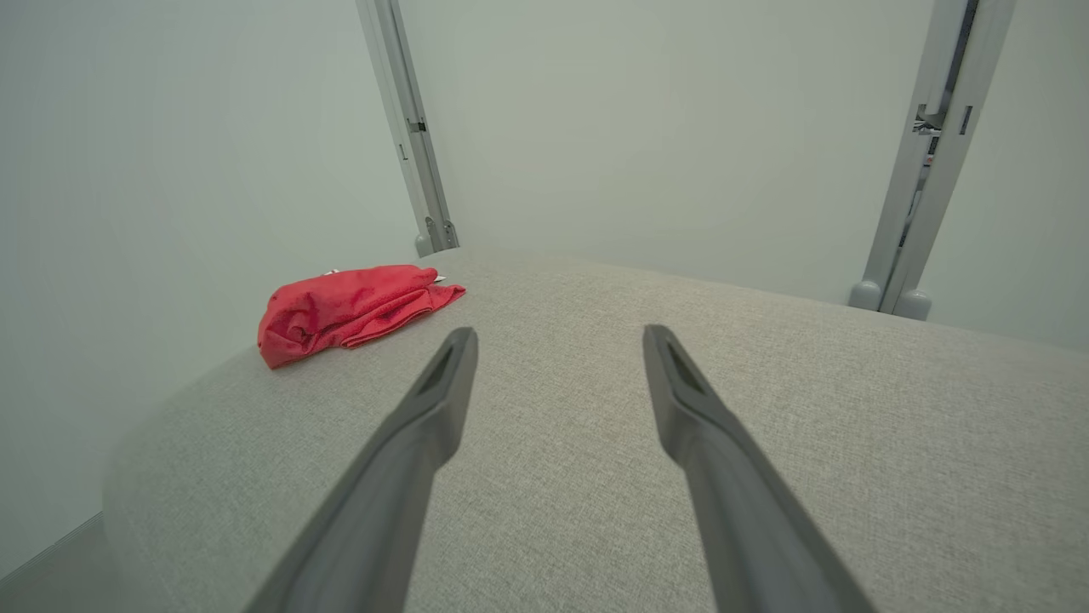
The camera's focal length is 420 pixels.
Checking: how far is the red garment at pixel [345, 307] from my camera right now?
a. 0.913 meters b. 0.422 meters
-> b
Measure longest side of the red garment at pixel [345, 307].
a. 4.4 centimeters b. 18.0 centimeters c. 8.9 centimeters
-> b
